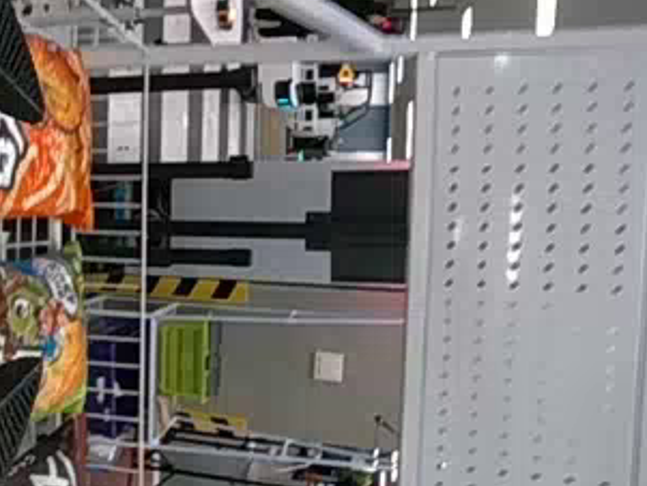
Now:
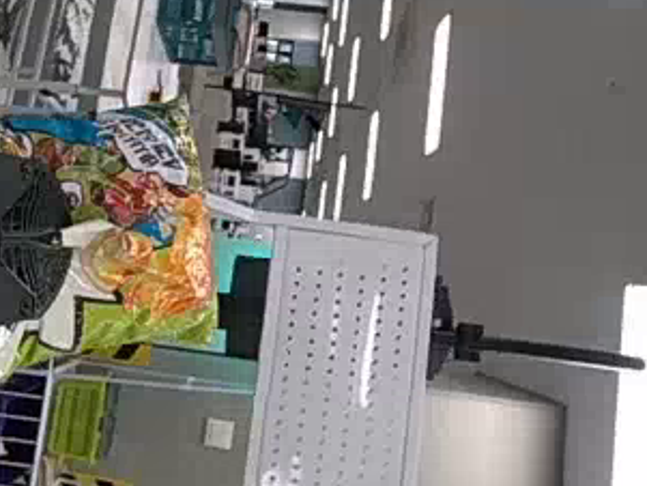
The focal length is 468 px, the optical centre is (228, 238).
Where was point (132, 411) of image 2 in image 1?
[237, 350]
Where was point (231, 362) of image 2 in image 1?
[334, 293]
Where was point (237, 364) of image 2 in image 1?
[341, 294]
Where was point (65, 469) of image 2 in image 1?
[179, 408]
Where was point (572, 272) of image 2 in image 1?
out of view
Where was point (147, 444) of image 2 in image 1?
[255, 380]
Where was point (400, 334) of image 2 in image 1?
[626, 181]
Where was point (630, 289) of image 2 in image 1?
out of view
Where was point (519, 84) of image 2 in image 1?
out of view
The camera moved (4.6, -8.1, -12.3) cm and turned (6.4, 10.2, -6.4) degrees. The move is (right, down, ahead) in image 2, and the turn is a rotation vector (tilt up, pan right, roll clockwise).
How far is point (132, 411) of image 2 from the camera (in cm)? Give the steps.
Same point in image 1: (237, 350)
Lens distortion: small
Corrected for the turn = (237, 350) rotated by (-6.4, -10.2, 6.4) degrees = (136, 405)
Parallax in y = 405 − 411 = -6 px, too small to triangulate
Depth ≈ 216.9 cm
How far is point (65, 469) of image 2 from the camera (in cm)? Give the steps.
Same point in image 1: (179, 408)
Lens distortion: small
Corrected for the turn = (179, 408) rotated by (-6.4, -10.2, 6.4) degrees = (64, 466)
Parallax in y = 466 − 469 = -3 px, too small to triangulate
Depth ≈ 215.7 cm
